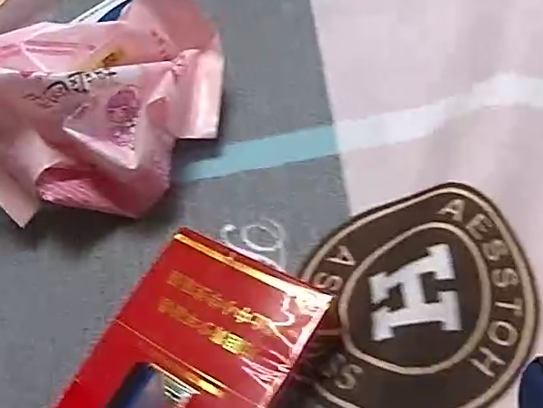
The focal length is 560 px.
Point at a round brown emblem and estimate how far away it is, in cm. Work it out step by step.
Position in the image: (431, 277)
Endpoints: (342, 342), (530, 274)
Apparent size = √((530 − 342)² + (342 − 274)²) = 200 px
Actual size ≈ 6.2 cm
Distance from the camera = focal length × actual size ÷ apparent size = 560 × 6.2 ÷ 200 = 17.4 cm
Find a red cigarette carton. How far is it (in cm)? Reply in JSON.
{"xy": [228, 327], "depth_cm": 14.7}
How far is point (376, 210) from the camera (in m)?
0.19
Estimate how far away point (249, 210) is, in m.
0.20
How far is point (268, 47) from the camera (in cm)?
24.5
